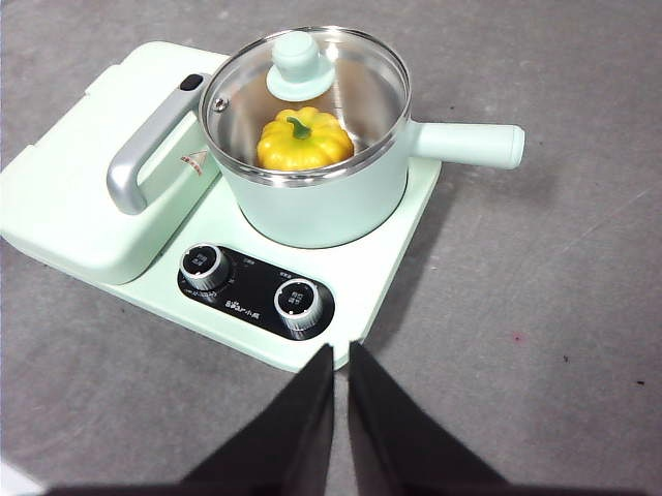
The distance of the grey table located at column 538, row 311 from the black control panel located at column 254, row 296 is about 23 centimetres.
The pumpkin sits 37 centimetres from the camera.
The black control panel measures 5 centimetres across.
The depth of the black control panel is 36 centimetres.
